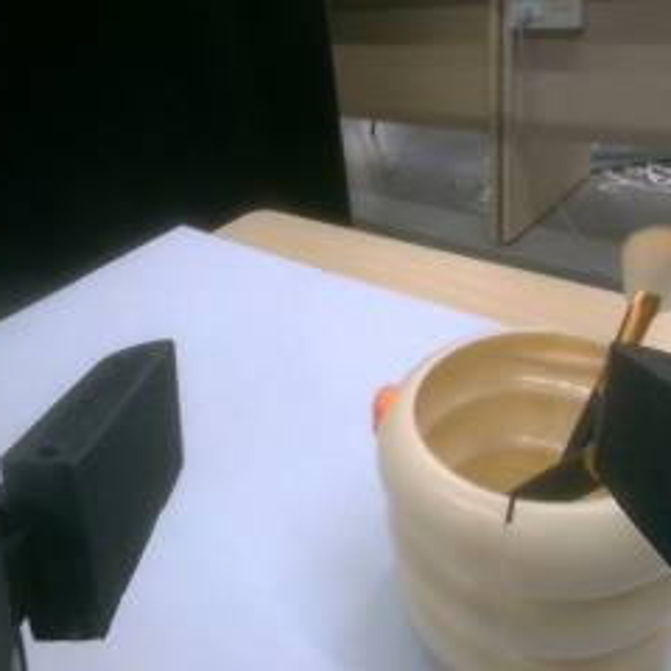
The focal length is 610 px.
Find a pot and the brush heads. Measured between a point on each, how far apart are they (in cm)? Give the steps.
Pot: at (521, 557), depth ~ 16.0 cm
Brush heads: at (666, 264), depth ~ 19.0 cm
Difference in the image plane ~ 9.8 cm
Depth difference = 19.0 - 16.0 = 3.0 cm
Straight-line distance = sqrt(difference in the image plane**2 + depth difference**2) = sqrt(9.8**2 + 3.0**2) = 10.2 cm
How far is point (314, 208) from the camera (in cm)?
145.1
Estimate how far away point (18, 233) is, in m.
1.151
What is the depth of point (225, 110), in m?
1.399
